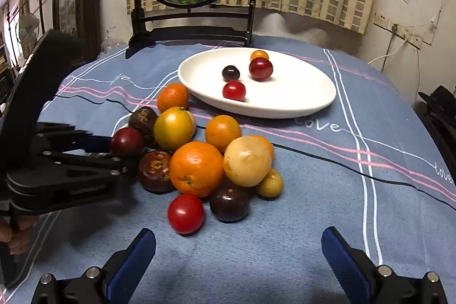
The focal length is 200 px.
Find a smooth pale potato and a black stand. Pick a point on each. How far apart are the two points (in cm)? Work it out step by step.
Smooth pale potato: pixel (246, 156), depth ≈ 14.0 cm
Black stand: pixel (142, 38), depth ≈ 45.9 cm
Offset across the image ≈ 50.2 cm
Depth offset = 45.9 - 14.0 = 31.9 cm
Total distance = √(offset across the image² + depth offset²) = √(50.2² + 31.9²) = 59.5 cm
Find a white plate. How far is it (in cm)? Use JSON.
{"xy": [297, 89], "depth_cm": 30.7}
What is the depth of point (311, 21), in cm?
80.1
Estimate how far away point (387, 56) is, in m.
0.75
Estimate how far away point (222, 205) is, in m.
0.15
